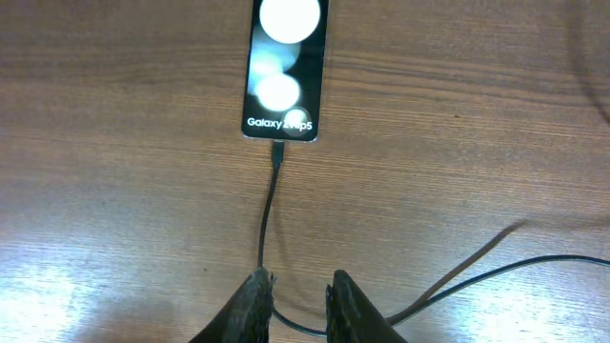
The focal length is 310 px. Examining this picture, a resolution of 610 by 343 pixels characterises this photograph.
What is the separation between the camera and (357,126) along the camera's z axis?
0.29 metres

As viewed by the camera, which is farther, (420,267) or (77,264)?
(77,264)

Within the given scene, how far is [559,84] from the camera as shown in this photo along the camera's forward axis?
0.901 ft

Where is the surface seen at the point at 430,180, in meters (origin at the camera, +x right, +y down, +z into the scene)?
(0.116, 0.009, 0.279)

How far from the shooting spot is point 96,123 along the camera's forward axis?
30.4cm

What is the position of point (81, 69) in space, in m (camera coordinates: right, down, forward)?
(-0.221, -0.102, 0.307)

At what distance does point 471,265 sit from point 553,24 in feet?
0.76

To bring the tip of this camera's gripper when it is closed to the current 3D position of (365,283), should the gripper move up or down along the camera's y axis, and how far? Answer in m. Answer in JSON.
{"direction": "down", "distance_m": 0.068}

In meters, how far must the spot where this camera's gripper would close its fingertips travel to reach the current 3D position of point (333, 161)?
0.20

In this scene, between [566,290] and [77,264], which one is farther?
[77,264]

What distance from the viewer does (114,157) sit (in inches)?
11.85

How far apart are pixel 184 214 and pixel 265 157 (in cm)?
9.5

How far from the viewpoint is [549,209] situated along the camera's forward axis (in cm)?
27.1

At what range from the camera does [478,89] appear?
0.28 m

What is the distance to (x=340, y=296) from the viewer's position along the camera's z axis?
77 mm

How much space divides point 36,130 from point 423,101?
38.0 cm

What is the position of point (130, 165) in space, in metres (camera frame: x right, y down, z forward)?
(-0.168, -0.005, 0.300)

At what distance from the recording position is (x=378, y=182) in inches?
11.11

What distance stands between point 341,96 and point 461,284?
0.20 metres

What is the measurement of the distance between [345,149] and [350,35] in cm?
10.7

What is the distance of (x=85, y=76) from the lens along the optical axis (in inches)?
12.07

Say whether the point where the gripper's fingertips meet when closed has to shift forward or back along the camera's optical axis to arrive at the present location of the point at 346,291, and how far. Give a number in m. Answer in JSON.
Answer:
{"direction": "back", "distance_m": 0.019}

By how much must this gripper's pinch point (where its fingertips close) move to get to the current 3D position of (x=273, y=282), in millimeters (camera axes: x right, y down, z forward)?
(-27, 69, 191)

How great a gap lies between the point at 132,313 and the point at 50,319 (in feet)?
0.28
